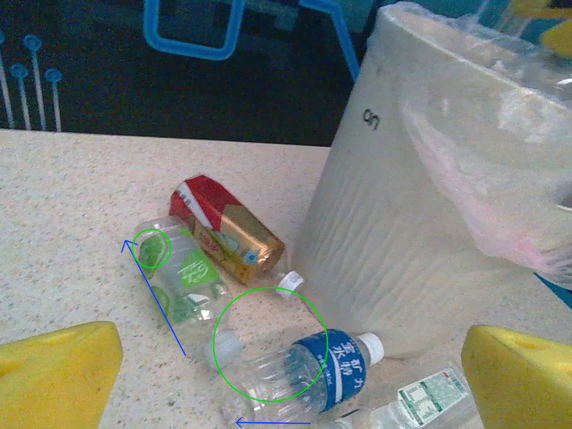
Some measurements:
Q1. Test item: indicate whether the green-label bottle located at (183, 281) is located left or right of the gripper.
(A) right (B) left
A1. (B) left

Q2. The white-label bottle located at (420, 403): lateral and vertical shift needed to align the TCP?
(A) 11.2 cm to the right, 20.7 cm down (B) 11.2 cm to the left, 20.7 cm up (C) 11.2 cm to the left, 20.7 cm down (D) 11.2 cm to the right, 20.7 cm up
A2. (A) 11.2 cm to the right, 20.7 cm down

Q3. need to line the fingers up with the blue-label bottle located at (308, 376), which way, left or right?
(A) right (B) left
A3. (A) right

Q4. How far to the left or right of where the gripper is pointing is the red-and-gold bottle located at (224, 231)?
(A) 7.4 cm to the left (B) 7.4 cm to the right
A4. (A) 7.4 cm to the left

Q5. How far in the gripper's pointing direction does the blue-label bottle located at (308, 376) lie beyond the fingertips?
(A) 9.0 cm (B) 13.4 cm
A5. (B) 13.4 cm

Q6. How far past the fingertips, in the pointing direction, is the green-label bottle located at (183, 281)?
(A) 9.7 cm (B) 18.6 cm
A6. (B) 18.6 cm

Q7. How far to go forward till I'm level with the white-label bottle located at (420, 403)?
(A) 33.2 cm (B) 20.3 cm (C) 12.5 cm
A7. (C) 12.5 cm

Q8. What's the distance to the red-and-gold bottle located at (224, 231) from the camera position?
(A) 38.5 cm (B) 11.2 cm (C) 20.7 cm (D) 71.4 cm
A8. (A) 38.5 cm

